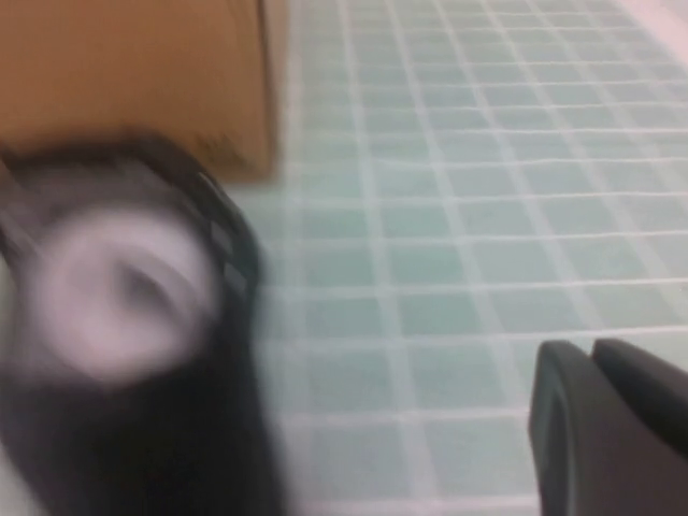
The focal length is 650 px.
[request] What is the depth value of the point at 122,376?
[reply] 0.252 m.
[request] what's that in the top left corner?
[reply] it's a blurry brown thing that looks like a cardboard box.
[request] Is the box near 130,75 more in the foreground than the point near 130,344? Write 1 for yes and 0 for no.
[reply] 0
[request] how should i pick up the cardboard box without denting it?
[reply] grip it gently on opposite sides and don't squeeze more than you need to.
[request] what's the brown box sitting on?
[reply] it's sitting on a pale green surface with a white grid.
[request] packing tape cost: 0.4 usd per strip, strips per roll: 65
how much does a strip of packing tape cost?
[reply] 0.4 usd per strip
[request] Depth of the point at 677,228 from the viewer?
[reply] 0.374 m.
